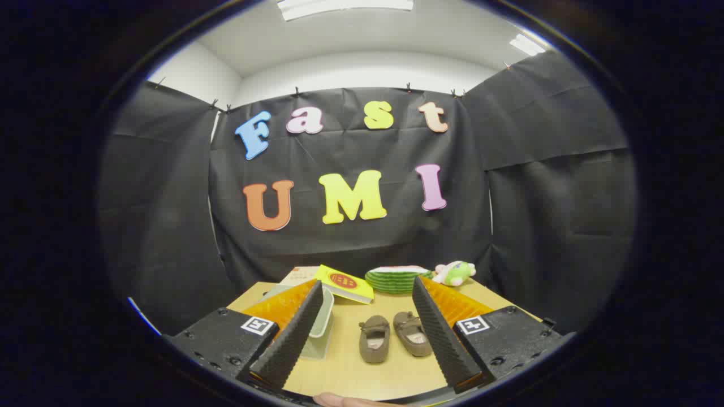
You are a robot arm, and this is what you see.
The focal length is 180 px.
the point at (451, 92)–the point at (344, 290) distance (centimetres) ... 170.2
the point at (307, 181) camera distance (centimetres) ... 96.3
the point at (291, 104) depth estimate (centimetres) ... 96.5
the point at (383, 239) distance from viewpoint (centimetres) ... 97.7
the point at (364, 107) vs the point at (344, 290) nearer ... point at (344, 290)
